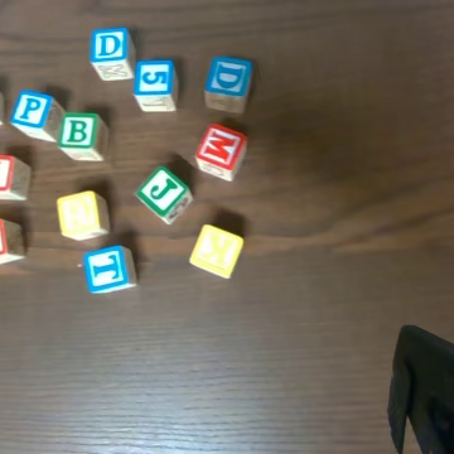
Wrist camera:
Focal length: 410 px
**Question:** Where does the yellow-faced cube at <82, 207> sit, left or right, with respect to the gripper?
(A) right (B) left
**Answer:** B

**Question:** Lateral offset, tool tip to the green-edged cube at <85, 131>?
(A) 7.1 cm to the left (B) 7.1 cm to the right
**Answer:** A

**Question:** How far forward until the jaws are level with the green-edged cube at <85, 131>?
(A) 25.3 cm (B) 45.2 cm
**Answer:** A

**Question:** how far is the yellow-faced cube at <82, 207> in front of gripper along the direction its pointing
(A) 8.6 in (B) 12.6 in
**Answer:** A

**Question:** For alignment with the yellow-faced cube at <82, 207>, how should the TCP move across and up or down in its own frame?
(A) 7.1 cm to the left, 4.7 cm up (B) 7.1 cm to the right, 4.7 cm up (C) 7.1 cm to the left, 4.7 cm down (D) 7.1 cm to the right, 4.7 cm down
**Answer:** C

